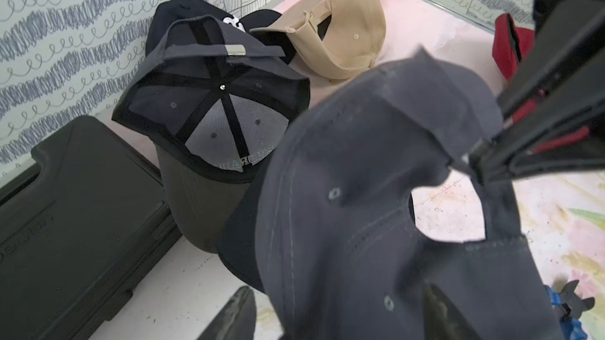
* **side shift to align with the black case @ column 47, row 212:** Left by 11.7 inches
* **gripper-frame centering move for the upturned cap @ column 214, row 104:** Left by 7.2 inches; down by 1.9 inches
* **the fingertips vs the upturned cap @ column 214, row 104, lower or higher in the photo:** Lower
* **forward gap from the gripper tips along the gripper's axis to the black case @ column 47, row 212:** 6.4 inches
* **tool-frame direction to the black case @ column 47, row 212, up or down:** Down
